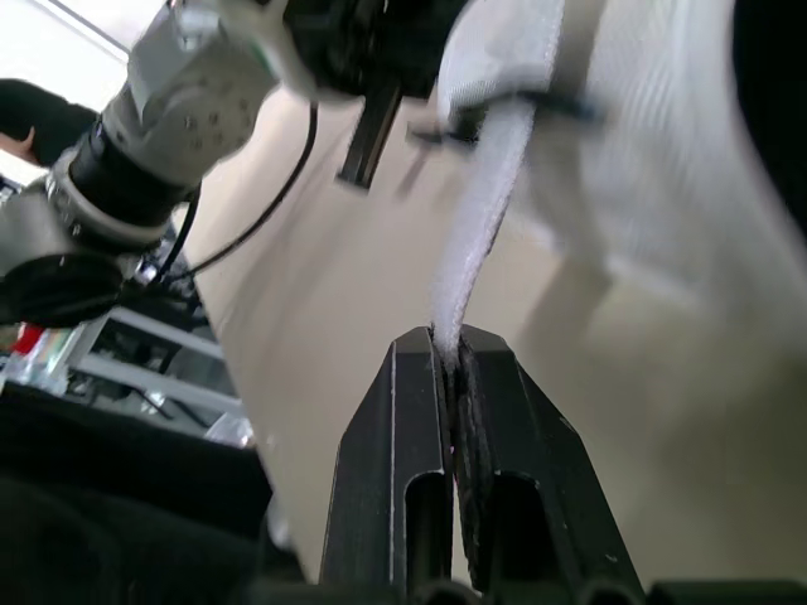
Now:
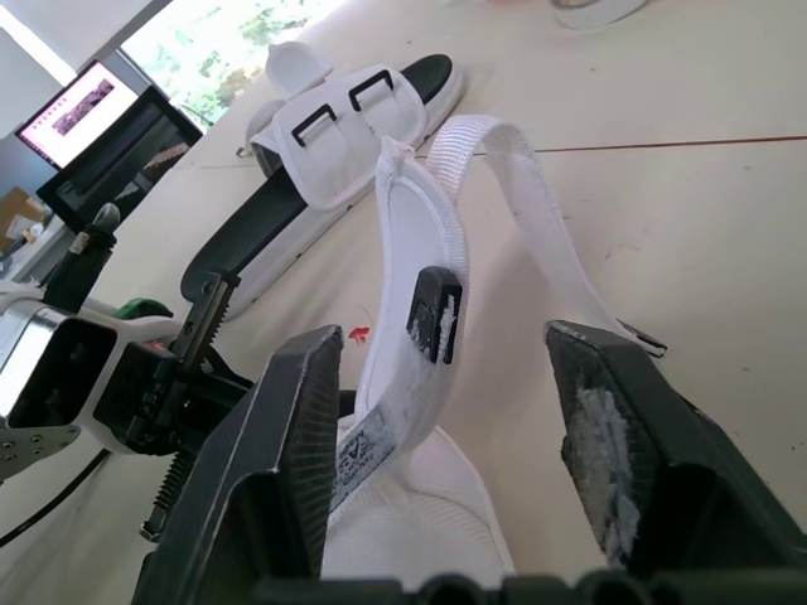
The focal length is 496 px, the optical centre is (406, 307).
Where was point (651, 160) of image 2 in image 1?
out of view
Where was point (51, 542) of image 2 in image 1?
[269, 272]
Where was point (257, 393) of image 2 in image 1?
on the gripper
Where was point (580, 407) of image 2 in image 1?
on the gripper
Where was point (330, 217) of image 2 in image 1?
out of view
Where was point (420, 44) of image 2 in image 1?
out of view
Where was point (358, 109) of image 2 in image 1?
out of view
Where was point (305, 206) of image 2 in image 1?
out of view
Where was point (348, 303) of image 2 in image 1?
out of view
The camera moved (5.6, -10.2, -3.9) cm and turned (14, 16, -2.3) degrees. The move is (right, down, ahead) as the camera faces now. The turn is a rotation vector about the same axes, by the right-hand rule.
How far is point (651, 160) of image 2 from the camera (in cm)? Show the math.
Match in image 1: out of view, so can't triangulate
Depth ≈ 22.5 cm
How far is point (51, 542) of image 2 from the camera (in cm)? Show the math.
Match in image 1: (269, 272)
Lens distortion: small
Corrected for the turn = (269, 272) rotated by (-14, -16, 2.3) degrees = (98, 389)
Parallax in y = 389 - 542 = -153 px
Pixels from centre = 389 - 307 = 82 px
Depth = (focal length * move down - pixels from centre * move ahead) / parallax = (496 * (-10.2) - 82 * (-3.9)) / (-153) = (-5059.2 - (-319.8)) / (-153) = -4739.4 / (-153) = 31.0 cm
